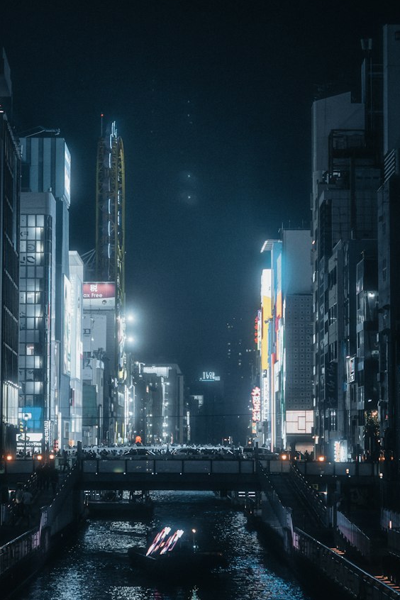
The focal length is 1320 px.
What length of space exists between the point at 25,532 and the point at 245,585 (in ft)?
39.8

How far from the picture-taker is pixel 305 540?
2571 inches

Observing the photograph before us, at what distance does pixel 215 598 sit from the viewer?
61094 millimetres

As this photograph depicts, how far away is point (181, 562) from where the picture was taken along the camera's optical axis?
67254 millimetres

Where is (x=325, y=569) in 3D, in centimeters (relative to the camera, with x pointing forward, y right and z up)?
(5544, 520, -1116)

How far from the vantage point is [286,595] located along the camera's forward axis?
60.6 metres

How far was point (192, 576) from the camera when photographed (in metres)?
67.4

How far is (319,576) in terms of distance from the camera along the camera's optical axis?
190ft

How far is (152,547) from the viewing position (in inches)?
2799

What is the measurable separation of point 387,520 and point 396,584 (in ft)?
48.7

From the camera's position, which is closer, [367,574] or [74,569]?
[367,574]

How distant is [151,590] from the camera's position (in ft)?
211

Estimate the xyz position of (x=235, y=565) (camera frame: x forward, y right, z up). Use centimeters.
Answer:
(7574, 198, -1505)

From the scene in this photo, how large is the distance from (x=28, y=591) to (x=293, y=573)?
1567cm

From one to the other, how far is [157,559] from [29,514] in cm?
1191

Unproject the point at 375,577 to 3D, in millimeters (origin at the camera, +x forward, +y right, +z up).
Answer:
(46171, 6038, -9553)

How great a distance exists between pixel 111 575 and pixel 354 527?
14.6 meters

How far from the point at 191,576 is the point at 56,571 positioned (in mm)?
7948

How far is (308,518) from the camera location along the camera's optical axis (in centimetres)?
7809
